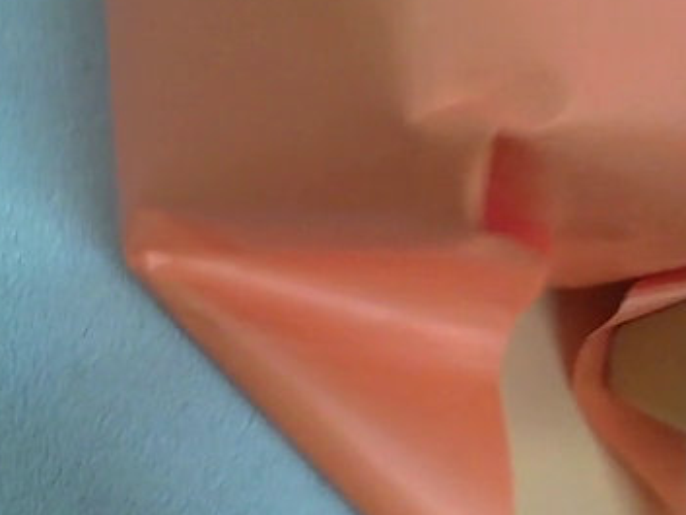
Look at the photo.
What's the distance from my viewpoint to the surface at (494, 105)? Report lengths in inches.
2.6
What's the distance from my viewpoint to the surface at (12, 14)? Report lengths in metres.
0.120
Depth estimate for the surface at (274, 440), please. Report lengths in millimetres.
123
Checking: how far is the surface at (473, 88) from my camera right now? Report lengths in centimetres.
6.5
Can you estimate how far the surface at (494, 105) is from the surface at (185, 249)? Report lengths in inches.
2.3
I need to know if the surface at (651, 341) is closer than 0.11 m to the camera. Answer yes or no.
No
